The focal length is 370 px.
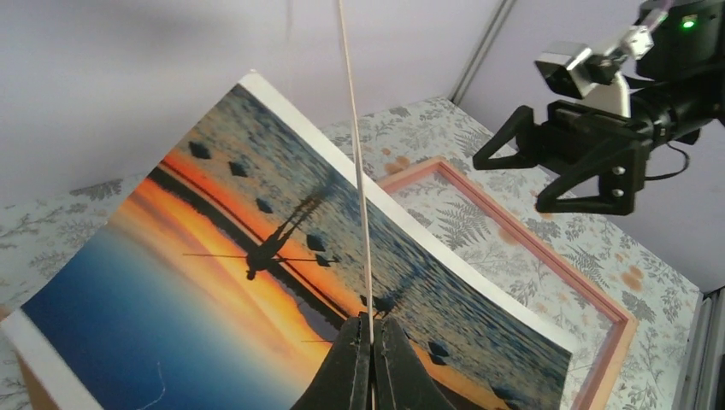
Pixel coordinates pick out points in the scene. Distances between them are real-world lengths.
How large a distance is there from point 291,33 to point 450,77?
0.547m

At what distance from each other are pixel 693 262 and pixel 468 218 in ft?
1.750

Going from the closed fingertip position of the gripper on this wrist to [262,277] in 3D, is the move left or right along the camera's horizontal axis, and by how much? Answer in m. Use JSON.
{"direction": "left", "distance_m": 0.092}

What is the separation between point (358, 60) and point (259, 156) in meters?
0.411

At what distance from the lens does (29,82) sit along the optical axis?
36.2 centimetres

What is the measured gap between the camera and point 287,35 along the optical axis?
0.529m

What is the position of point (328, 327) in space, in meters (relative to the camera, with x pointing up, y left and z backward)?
(-0.108, 0.031, -0.323)

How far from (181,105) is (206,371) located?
35.7 centimetres

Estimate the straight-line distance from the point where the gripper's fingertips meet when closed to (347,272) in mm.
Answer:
250

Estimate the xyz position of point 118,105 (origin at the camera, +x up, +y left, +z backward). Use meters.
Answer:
(0.117, 0.292, -0.436)

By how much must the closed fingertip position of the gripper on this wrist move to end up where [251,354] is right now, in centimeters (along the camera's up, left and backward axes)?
(-8.7, 9.3, -20.3)

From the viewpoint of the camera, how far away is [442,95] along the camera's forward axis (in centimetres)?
98.9

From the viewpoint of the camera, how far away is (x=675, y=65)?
0.998 ft

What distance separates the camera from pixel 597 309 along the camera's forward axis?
60.1cm

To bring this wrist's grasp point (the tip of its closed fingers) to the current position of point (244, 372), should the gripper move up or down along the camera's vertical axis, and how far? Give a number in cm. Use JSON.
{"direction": "down", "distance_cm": 9.9}

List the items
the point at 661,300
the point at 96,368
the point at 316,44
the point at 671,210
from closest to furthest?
the point at 96,368, the point at 316,44, the point at 661,300, the point at 671,210

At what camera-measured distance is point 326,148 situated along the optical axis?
0.339 meters

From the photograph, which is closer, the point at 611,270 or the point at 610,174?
the point at 610,174

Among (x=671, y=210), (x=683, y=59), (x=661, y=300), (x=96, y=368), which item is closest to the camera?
(x=96, y=368)

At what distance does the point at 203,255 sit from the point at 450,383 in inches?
9.36

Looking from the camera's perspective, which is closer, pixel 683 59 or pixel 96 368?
pixel 96 368

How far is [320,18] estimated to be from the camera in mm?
547

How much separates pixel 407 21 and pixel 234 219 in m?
0.539

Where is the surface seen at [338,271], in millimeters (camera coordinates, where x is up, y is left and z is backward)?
(-62, 24, -342)

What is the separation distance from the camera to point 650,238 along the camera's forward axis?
817 millimetres

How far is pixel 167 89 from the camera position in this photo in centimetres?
46.2

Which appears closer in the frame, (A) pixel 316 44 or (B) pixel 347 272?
(B) pixel 347 272
